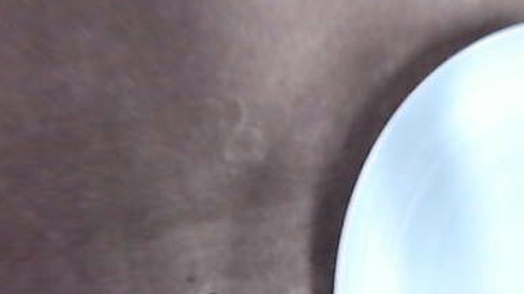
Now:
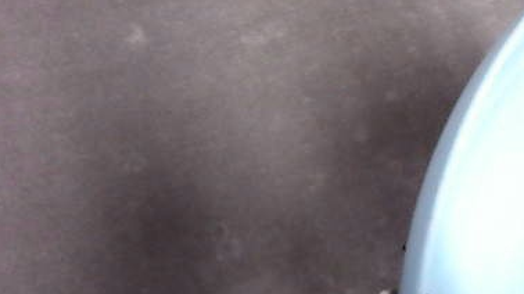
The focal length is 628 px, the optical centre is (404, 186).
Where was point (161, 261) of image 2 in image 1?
[128, 143]
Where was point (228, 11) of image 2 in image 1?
out of view
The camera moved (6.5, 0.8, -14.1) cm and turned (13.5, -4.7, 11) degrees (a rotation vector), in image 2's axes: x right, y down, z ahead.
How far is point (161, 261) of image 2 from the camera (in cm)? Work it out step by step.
Match in image 1: (128, 143)
Lens distortion: small
Without the rotation = (128, 143) rotated by (-13.5, 4.7, -11) degrees = (193, 339)
Shift in y = 339 - 261 = 78 px
Pixels from centre = 339 - 186 = 153 px
Depth = (focal length * move down - pixels from centre * move ahead) / shift = (628 * 0.8 - 153 * (-14.1)) / 78 = (502.4 - (-2157.3)) / 78 = 2659.7 / 78 = 34.1 cm
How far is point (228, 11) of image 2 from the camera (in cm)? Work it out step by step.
Match in image 1: out of view, so can't triangulate
Estimated depth ≈ 41.8 cm
